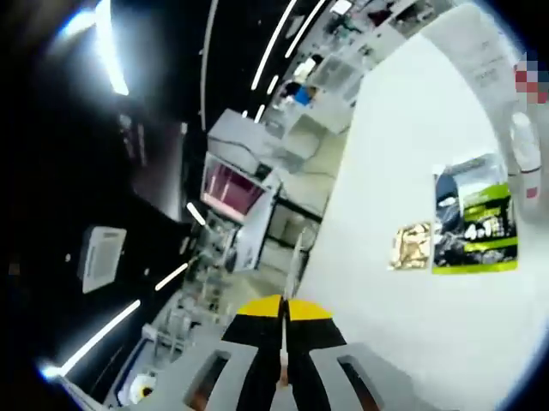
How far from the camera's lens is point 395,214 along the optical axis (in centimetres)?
25.8

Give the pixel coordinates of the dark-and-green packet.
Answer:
(474, 218)

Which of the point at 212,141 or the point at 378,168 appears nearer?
the point at 378,168

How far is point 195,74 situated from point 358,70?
8.224 ft

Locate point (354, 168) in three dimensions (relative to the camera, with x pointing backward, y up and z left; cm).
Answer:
(-44.2, 12.0, -17.9)

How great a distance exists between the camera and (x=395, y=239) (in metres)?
0.236

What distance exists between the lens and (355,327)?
0.221m

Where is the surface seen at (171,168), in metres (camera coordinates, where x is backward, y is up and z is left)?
(-0.482, 0.146, 0.363)

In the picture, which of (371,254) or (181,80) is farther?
(181,80)

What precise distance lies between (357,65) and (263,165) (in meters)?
3.263

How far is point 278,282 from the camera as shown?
175.4 centimetres

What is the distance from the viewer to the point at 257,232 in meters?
0.547

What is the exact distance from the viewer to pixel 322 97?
2020 mm

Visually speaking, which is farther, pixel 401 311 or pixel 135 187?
pixel 135 187

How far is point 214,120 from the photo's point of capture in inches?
153.23

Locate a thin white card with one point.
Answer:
(297, 257)

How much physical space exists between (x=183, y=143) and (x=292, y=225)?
74.98 inches

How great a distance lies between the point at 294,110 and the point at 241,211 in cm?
255.3

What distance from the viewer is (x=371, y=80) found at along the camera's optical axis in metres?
0.563
